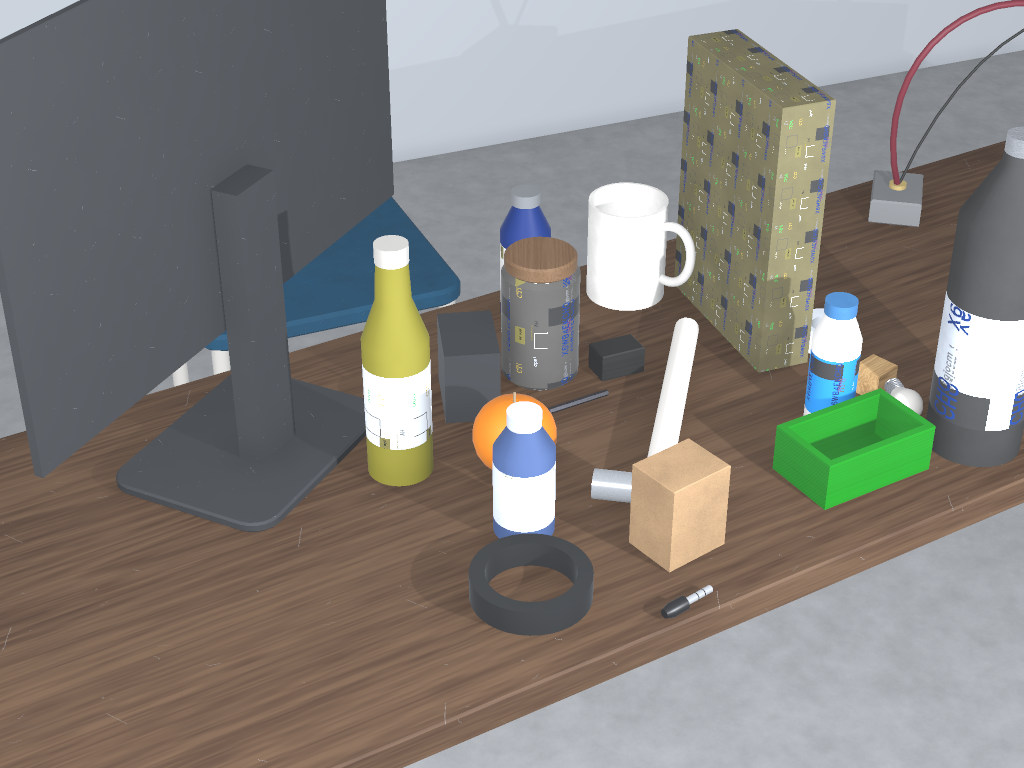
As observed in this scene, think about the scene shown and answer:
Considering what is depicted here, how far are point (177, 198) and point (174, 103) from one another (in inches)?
3.10

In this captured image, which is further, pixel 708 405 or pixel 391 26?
pixel 391 26

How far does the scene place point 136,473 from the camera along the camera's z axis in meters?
1.517

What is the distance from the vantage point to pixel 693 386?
165.7 cm

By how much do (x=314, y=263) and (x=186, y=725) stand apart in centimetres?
160.4

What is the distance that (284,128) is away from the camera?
1.475 meters

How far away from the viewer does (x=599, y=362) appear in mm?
1657

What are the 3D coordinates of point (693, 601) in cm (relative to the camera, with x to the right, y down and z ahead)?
(14.8, 17.7, 137.2)

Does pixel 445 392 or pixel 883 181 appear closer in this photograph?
pixel 445 392

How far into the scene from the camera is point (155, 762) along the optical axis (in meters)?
1.229

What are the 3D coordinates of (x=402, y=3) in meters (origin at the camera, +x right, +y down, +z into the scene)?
(-0.260, -0.904, 3.996)

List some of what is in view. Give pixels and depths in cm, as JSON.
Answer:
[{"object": "bottle", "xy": [396, 373], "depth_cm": 145.2}, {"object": "tray", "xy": [848, 436], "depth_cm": 156.4}]

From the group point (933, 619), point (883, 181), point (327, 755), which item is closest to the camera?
point (327, 755)

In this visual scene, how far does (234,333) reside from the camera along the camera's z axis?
146.2 centimetres

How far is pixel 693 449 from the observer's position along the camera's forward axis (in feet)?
4.656

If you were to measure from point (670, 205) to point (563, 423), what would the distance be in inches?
97.01

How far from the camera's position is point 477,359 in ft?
5.144

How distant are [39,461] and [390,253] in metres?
0.333
